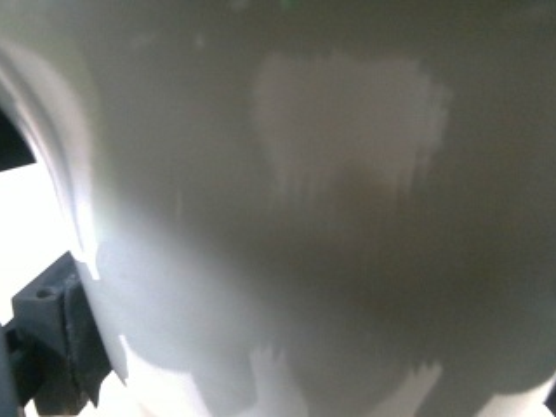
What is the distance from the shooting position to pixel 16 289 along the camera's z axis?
266 mm

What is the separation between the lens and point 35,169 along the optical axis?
0.438m

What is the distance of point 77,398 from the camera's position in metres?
0.067

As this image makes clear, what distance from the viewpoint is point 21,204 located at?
0.370m

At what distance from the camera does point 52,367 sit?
0.216 feet

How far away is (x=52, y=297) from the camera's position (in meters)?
0.064

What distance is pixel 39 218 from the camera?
1.142 ft

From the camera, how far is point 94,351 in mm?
71
